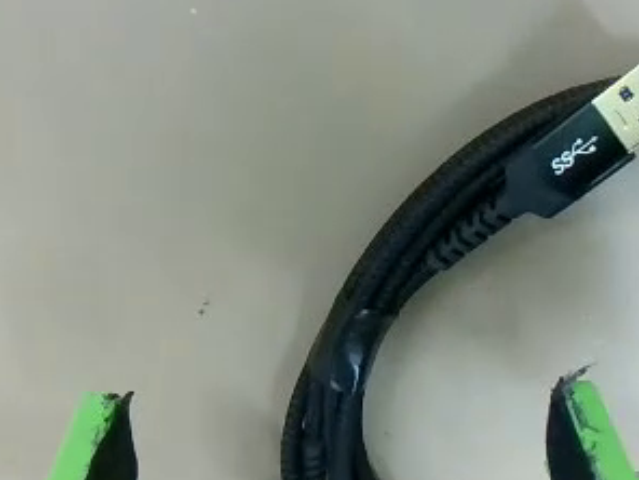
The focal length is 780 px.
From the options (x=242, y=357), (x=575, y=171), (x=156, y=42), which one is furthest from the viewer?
(x=242, y=357)

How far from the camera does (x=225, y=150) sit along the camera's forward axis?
0.167m

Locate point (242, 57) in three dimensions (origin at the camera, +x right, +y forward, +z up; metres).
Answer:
(-0.016, 0.160, 0.038)

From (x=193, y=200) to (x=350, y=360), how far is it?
4.9cm

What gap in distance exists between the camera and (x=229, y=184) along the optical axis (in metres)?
0.169

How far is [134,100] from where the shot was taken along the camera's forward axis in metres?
0.165

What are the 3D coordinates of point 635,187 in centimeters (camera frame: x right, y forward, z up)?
(7.0, 16.2, 1.1)

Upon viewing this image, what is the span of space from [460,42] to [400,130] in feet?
0.074

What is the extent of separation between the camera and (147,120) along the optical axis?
0.166m

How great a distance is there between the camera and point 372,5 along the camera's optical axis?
0.508ft

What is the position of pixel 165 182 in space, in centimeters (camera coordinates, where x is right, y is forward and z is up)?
(-3.4, 17.0, 1.2)

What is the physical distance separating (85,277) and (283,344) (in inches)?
1.94

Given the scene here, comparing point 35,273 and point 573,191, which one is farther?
point 35,273

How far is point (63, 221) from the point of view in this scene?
0.572 feet

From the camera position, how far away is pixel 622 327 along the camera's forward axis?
0.566 ft

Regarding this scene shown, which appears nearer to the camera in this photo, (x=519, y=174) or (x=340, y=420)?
(x=519, y=174)

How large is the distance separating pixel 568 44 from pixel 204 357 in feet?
0.356

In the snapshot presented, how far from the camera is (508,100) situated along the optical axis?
159 mm

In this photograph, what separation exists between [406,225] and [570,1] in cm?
5.8

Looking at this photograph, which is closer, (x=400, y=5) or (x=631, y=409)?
(x=400, y=5)

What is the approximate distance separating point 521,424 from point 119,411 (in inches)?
3.83

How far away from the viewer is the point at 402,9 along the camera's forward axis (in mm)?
155

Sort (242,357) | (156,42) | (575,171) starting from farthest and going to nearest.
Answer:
(242,357) > (156,42) > (575,171)
